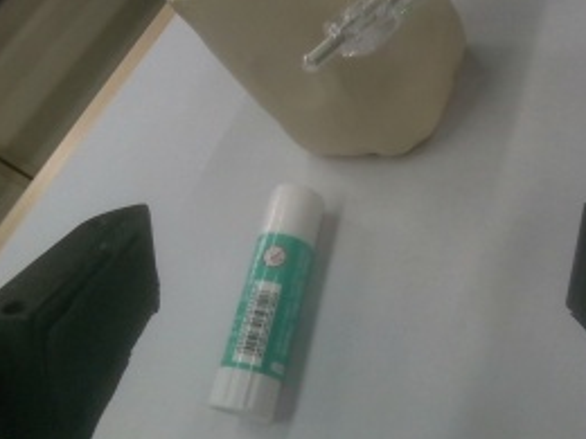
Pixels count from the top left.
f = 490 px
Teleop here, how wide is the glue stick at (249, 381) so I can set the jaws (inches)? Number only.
1
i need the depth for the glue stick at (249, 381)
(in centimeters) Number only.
18
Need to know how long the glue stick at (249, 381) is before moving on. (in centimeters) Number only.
10
